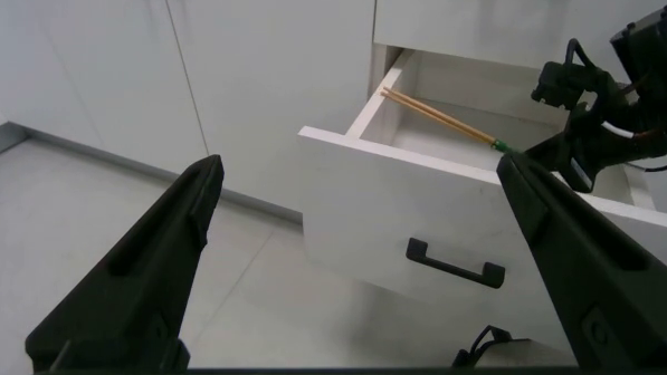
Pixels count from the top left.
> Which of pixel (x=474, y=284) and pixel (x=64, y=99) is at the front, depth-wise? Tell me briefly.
Of pixel (x=474, y=284) and pixel (x=64, y=99), nearest the camera position is pixel (x=474, y=284).
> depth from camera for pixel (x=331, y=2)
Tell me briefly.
Pixel (x=331, y=2) is at a depth of 546 millimeters.
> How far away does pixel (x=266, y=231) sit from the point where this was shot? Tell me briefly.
The range from the camera to pixel (x=266, y=231) is 933 millimeters.
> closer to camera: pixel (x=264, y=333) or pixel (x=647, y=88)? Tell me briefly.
The nearer to the camera, of pixel (x=264, y=333) and pixel (x=647, y=88), is pixel (x=647, y=88).
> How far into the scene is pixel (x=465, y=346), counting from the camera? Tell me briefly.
The range from the camera to pixel (x=465, y=346) is 745 millimeters.
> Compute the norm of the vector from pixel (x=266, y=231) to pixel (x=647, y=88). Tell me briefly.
As the crow flies, pixel (x=266, y=231) to pixel (x=647, y=88) is 790 millimeters.
